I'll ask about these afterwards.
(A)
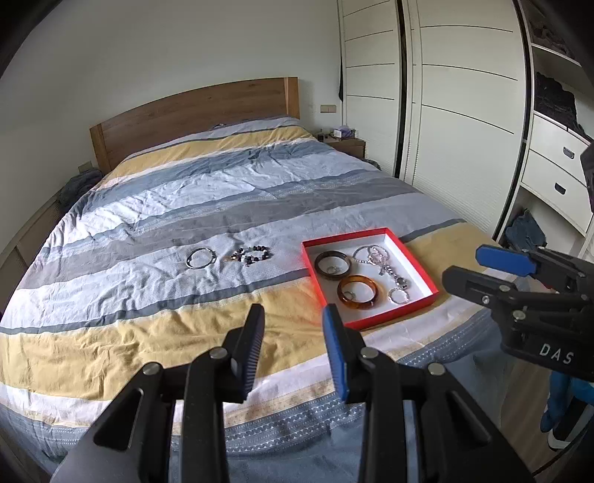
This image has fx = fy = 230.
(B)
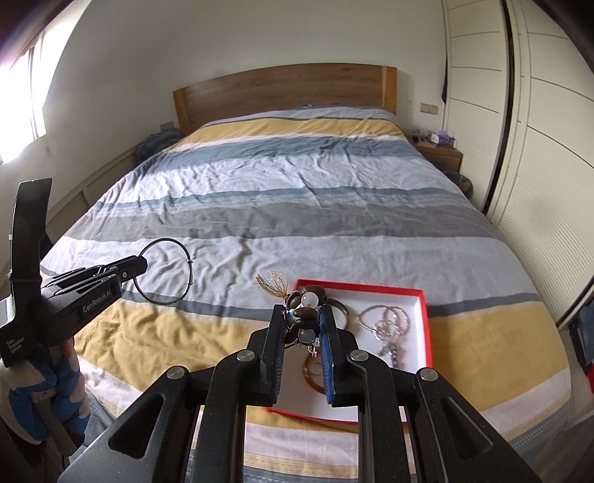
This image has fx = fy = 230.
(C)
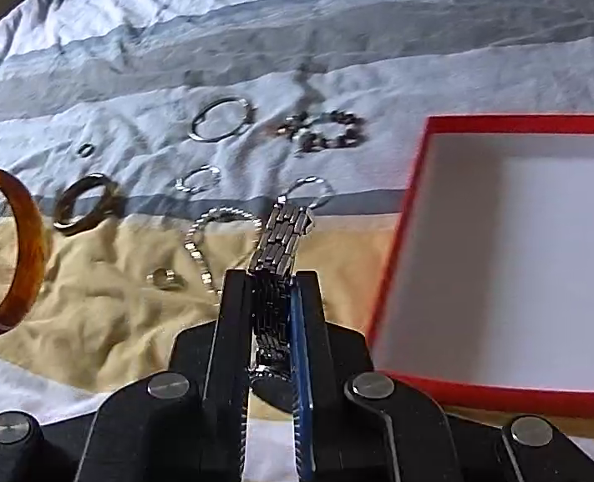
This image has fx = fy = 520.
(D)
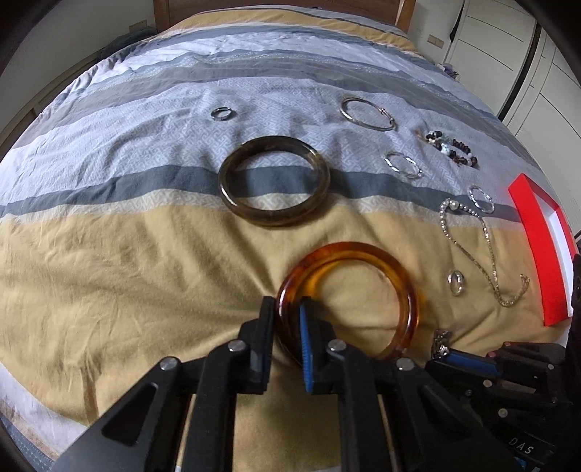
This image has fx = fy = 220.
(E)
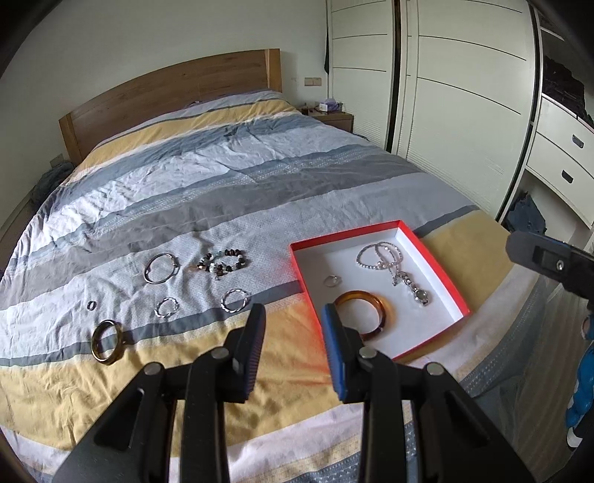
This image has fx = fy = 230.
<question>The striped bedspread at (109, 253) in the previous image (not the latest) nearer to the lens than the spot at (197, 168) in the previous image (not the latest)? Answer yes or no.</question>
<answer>yes</answer>
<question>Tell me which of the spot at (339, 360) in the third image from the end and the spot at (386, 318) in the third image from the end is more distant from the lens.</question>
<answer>the spot at (386, 318) in the third image from the end</answer>
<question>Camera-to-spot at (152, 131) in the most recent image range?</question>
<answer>1.040 m</answer>
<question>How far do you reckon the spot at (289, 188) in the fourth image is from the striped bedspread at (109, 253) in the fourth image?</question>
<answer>0.131 m</answer>
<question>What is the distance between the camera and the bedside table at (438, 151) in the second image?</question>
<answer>1.360 m</answer>
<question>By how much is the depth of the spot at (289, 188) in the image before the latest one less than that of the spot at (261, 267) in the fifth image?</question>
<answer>0.211 m</answer>
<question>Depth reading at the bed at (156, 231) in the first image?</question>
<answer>0.606 m</answer>
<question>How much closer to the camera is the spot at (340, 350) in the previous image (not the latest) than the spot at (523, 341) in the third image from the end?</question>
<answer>0.203 m</answer>
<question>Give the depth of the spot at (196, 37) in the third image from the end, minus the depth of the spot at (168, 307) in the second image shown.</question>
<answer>0.323 m</answer>
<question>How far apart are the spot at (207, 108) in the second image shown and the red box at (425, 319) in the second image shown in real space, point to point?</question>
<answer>2.071 m</answer>
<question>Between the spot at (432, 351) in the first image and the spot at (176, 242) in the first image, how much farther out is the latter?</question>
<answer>0.269 m</answer>
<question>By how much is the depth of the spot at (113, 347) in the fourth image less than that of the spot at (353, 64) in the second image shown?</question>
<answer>1.183 m</answer>
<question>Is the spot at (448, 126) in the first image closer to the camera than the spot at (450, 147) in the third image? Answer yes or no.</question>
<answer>no</answer>
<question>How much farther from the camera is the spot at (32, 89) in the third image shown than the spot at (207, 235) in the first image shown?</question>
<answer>0.212 m</answer>
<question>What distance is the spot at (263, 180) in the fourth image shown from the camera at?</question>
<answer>0.147 m</answer>
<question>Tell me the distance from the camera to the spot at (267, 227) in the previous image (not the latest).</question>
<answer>0.130 m</answer>
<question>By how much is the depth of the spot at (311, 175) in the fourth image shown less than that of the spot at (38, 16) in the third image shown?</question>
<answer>0.953 m</answer>
